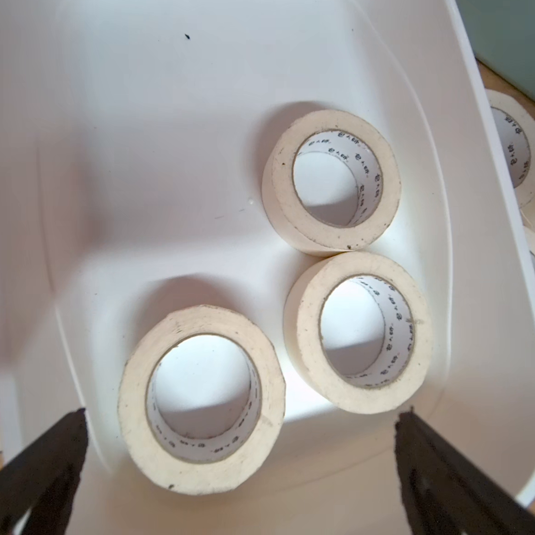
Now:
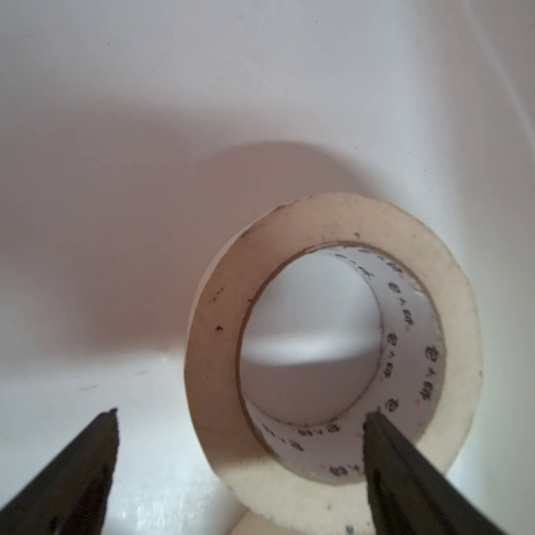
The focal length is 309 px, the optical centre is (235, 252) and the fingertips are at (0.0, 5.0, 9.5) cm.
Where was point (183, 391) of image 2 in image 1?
[264, 213]
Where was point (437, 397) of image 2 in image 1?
[381, 197]
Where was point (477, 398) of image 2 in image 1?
[399, 193]
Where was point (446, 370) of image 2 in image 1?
[384, 181]
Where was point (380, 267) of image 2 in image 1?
[349, 146]
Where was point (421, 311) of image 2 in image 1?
[370, 159]
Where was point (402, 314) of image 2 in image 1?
[364, 170]
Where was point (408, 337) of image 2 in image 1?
[367, 179]
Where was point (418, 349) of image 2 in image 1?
[372, 179]
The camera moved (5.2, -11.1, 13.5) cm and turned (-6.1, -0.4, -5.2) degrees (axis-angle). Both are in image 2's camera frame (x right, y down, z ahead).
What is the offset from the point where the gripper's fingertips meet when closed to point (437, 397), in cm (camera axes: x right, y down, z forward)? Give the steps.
Same point in image 1: (381, 197)
Lens distortion: small
With the camera's turn undone = (381, 197) rotated by (6.1, 0.4, 5.2) degrees = (393, 176)
Parallax in y = 176 - 397 = -221 px
Pixels from centre = 176 - 252 = -76 px
Depth = (focal length * move down - pixels from centre * move ahead) / parallax = (309 * (-11.1) - (-76) * 13.5) / (-221) = (-3429.9 - (-1026)) / (-221) = -2403.9 / (-221) = 10.9 cm
Right of the camera: about 7.1 cm
Down from the camera: about 4.8 cm
From the fingertips = (right, down, depth) - fingertips = (7.1, 4.8, 10.9) - (0.0, 5.0, 9.5) = (7.1, -0.2, 1.4) cm
Between the fingers? no
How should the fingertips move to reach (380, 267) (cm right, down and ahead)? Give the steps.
Same point in image 1: (349, 146)
Lens distortion: small, but non-square pixels can throw off triangulation
Estimated depth: about 12.6 cm
Right of the camera = (x - centre x) * depth / focal length = (380 - 235) * 12.6 / 309 = 5.9 cm
Down from the camera = (y - centre y) * depth / focal length = (267 - 252) * 12.6 / 309 = 0.6 cm
From the fingertips = (right, down, depth) - fingertips = (5.9, 0.6, 12.6) - (0.0, 5.0, 9.5) = (5.9, -4.4, 3.1) cm
Between the fingers? no
